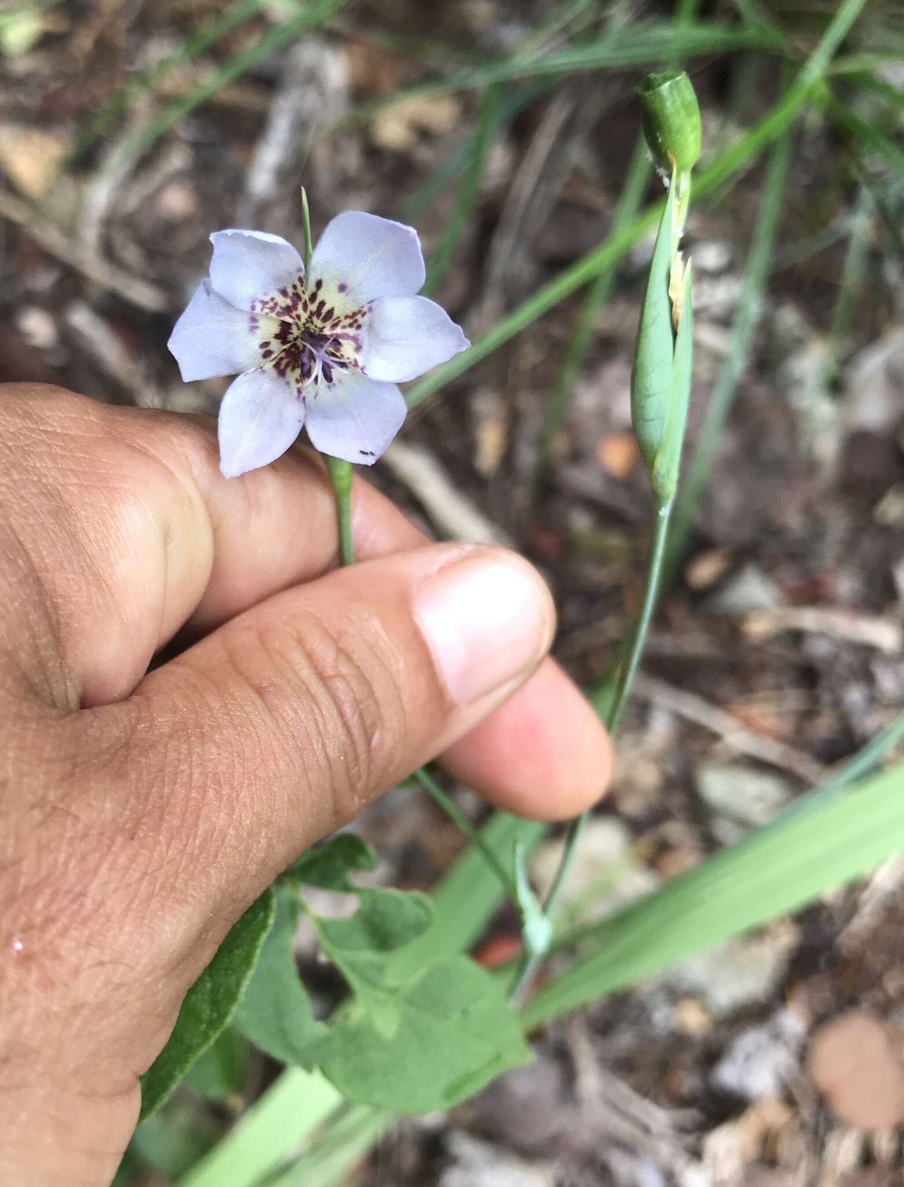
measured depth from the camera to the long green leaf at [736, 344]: 24.7 centimetres
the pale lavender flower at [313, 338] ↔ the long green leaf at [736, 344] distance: 9.8 centimetres
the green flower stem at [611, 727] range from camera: 18.4 centimetres
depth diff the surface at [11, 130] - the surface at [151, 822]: 16.2 centimetres
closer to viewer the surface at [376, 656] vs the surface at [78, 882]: The surface at [78, 882]
